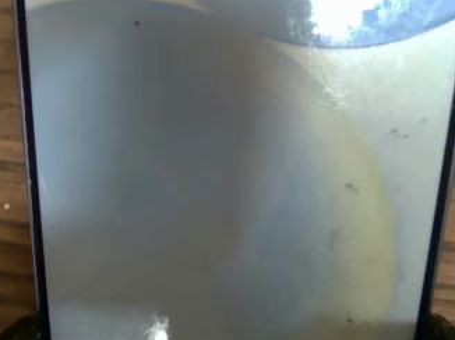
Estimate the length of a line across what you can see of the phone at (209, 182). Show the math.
True size ≈ 7.9 cm
Opposite edges: (28, 182), (450, 182)
Size in pixels = 450 - 28 = 422 px
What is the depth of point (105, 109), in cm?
8.0
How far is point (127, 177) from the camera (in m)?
0.083
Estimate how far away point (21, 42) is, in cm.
7.8
